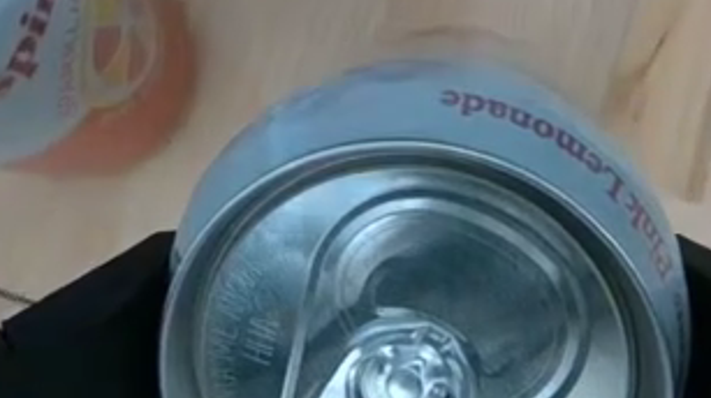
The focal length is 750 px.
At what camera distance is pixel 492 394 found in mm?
87

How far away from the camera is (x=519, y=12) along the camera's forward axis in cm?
20.8

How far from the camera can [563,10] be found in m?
0.207

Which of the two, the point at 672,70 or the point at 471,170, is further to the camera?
the point at 672,70

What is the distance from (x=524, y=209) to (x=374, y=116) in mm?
20

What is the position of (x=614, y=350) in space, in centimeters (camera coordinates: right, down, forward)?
(2.9, 1.7, 8.5)

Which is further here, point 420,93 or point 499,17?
point 499,17

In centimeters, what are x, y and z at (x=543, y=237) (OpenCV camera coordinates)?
(2.1, 0.4, 8.3)

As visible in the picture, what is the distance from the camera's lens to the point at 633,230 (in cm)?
8.4

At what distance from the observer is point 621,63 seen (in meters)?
0.206

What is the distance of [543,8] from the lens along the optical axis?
0.207 metres

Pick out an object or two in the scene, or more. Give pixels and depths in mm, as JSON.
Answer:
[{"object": "pale pink lemonade can", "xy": [422, 329], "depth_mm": 86}]

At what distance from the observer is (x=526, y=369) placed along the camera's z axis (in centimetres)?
8.6

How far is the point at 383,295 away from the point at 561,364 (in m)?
0.021

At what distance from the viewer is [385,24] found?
0.687 feet

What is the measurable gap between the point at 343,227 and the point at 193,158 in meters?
0.135
